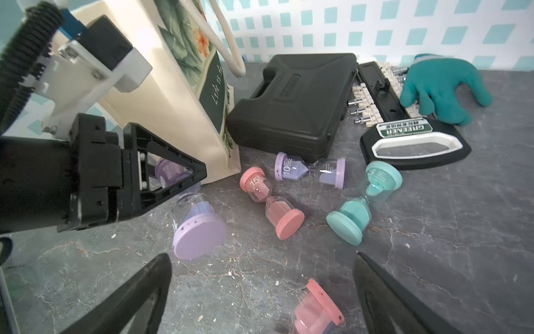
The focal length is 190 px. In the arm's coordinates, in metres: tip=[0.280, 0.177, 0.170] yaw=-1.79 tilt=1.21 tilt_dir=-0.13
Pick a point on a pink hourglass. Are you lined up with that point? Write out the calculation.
Pink hourglass: at (317, 309)
Spot straight below the gripper: (295, 305)
Error right in the image ≈ 0.021 m
Error up in the image ≈ -0.003 m
Image right, in the arm's axes = (cos(yaw), sin(yaw)) = (cos(-1.79), sin(-1.79)) = (-0.217, -0.976)
Image up, in the arm's axes = (-sin(yaw), cos(yaw)) = (0.976, -0.217)
Move = error right · image right + error up · image up = 0.021 · (-0.217, -0.976) + (-0.003) · (0.976, -0.217) = (-0.007, -0.020) m
New position = tip + move = (0.280, 0.177) + (-0.007, -0.020) = (0.273, 0.157) m
Length of the move = √((-0.007)² + (-0.020)²) = 0.021 m
Lined up (within 0.02 m)? 0.021 ≥ 0.02, so no
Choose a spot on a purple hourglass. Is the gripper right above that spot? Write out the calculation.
Purple hourglass: at (199, 237)
Spot straight below the gripper: (295, 305)
Error right in the image ≈ -0.062 m
Error up in the image ≈ 0.032 m
Image right, in the arm's axes = (cos(yaw), sin(yaw)) = (cos(-1.79), sin(-1.79)) = (-0.217, -0.976)
Image up, in the arm's axes = (-sin(yaw), cos(yaw)) = (0.976, -0.217)
Move = error right · image right + error up · image up = -0.062 · (-0.217, -0.976) + 0.032 · (0.976, -0.217) = (0.045, 0.054) m
New position = tip + move = (0.280, 0.177) + (0.045, 0.054) = (0.325, 0.231) m
Length of the move = √(0.045² + 0.054²) = 0.070 m
Lined up (within 0.02 m)? 0.070 ≥ 0.02, so no
